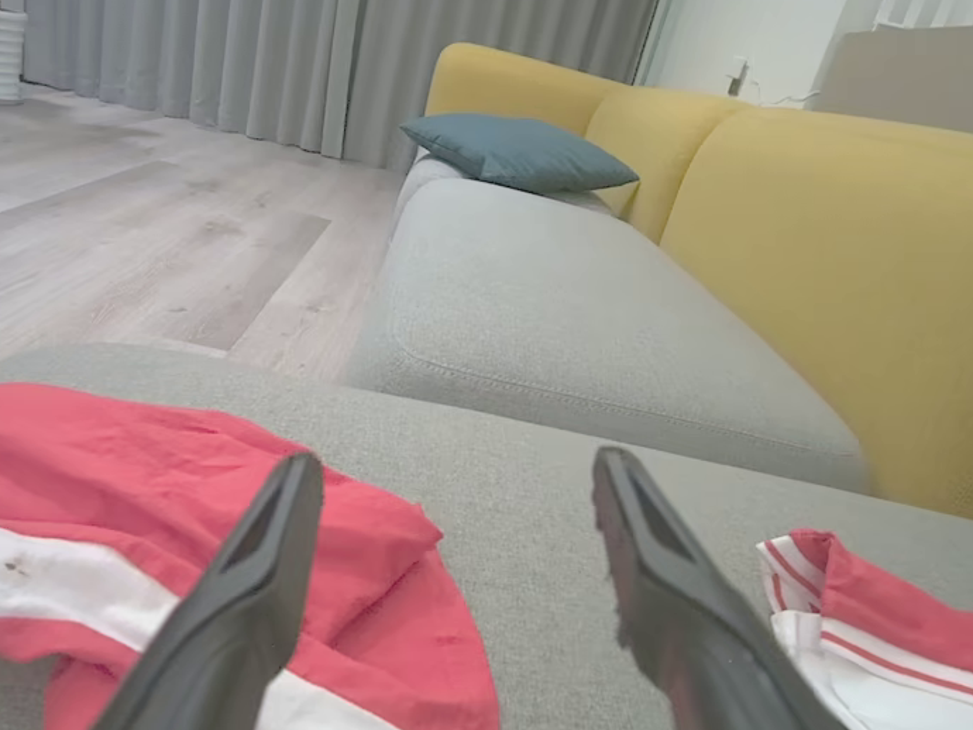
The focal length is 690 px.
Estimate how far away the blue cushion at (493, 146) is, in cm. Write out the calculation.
Real size ≈ 65.3 cm
Edge pixels: (402, 125), (637, 181)
Size in the image = √((637 - 402)² + (181 - 125)²) = 242 px
Depth = focal length × real size / size in the image = 690 × 65.3 / 242 = 186.2 cm
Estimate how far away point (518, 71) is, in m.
2.69
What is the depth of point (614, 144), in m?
2.23
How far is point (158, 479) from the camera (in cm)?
26.4
